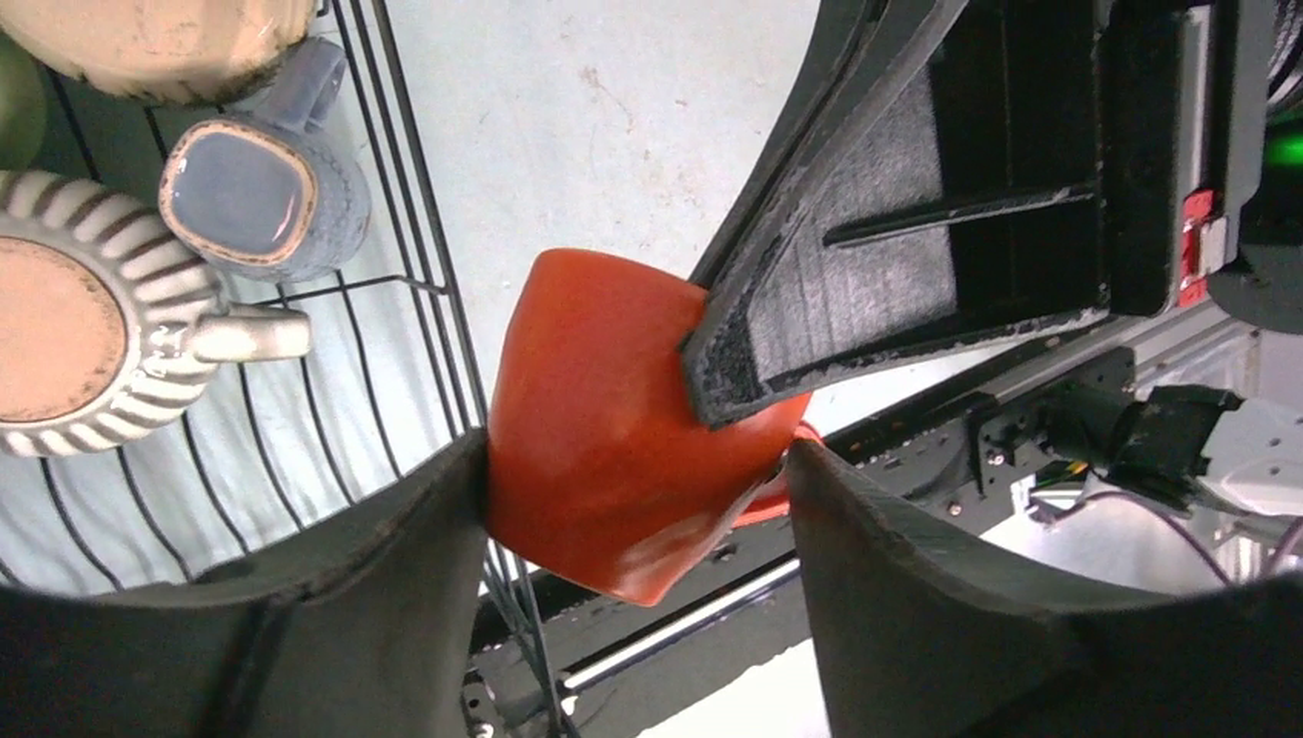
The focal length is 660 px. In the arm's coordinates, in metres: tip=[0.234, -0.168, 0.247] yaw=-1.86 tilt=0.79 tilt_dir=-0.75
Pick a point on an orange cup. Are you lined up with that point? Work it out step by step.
Orange cup: pixel (600, 415)
Spot straight below the gripper: (648, 450)
Gap right in the image: about -0.022 m
Gap up in the image: about 0.017 m
Image right, in the arm's axes = (cos(yaw), sin(yaw)) = (cos(-1.86), sin(-1.86)) = (-0.285, -0.958)
Image up, in the arm's axes = (-sin(yaw), cos(yaw)) = (0.958, -0.285)
Move = gap right * image right + gap up * image up = -0.022 * (-0.285, -0.958) + 0.017 * (0.958, -0.285) = (0.023, 0.016) m
Goal = tip + move = (0.234, -0.168) + (0.023, 0.016) = (0.257, -0.152) m
Distance to move = sqrt(0.023^2 + 0.016^2) = 0.028 m
Lined up (within 0.02 m)? 0.028 >= 0.02, so no
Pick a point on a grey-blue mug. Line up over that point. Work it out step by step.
Grey-blue mug: pixel (261, 192)
Spot straight below the gripper: (648, 450)
Gap right in the image: about -0.084 m
Gap up in the image: about 0.063 m
Image right, in the arm's axes = (cos(yaw), sin(yaw)) = (cos(-1.86), sin(-1.86)) = (-0.285, -0.958)
Image up, in the arm's axes = (-sin(yaw), cos(yaw)) = (0.958, -0.285)
Move = gap right * image right + gap up * image up = -0.084 * (-0.285, -0.958) + 0.063 * (0.958, -0.285) = (0.084, 0.063) m
Goal = tip + move = (0.234, -0.168) + (0.084, 0.063) = (0.318, -0.105) m
Distance to move = sqrt(0.084^2 + 0.063^2) = 0.105 m
Lined up before the move (within 0.02 m)? 0.105 >= 0.02, so no
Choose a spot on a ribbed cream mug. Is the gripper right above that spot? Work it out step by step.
Ribbed cream mug: pixel (77, 331)
Spot straight below the gripper: (648, 450)
Gap right in the image: about -0.142 m
Gap up in the image: about 0.018 m
Image right, in the arm's axes = (cos(yaw), sin(yaw)) = (cos(-1.86), sin(-1.86)) = (-0.285, -0.958)
Image up, in the arm's axes = (-sin(yaw), cos(yaw)) = (0.958, -0.285)
Move = gap right * image right + gap up * image up = -0.142 * (-0.285, -0.958) + 0.018 * (0.958, -0.285) = (0.058, 0.131) m
Goal = tip + move = (0.234, -0.168) + (0.058, 0.131) = (0.292, -0.037) m
Distance to move = sqrt(0.058^2 + 0.131^2) = 0.143 m
Lined up (within 0.02 m)? 0.143 >= 0.02, so no
